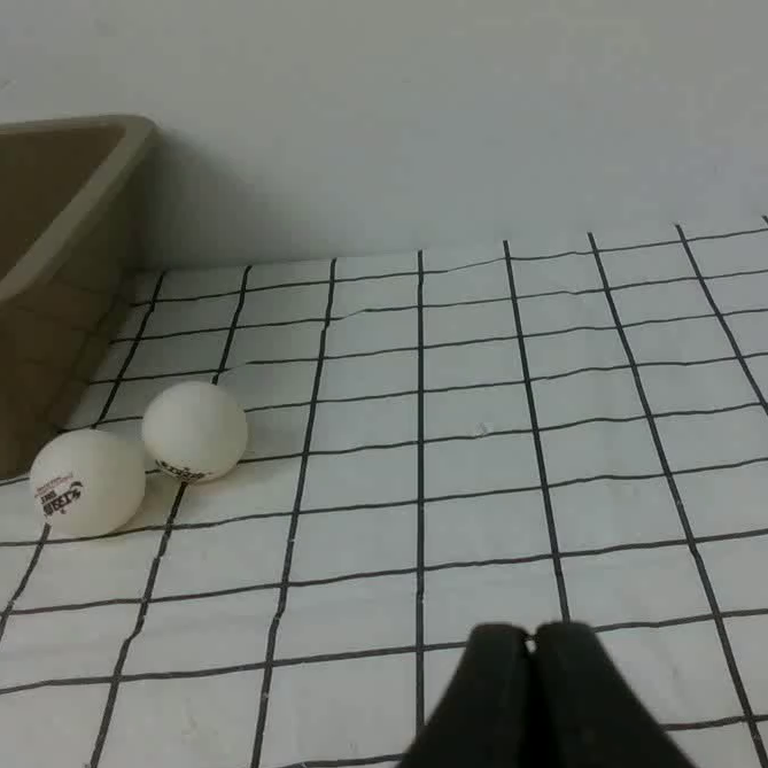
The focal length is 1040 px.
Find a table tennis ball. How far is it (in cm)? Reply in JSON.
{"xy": [196, 428], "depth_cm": 40.0}
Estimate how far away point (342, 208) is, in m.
0.57
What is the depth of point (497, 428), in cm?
43.3
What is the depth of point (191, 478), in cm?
41.1
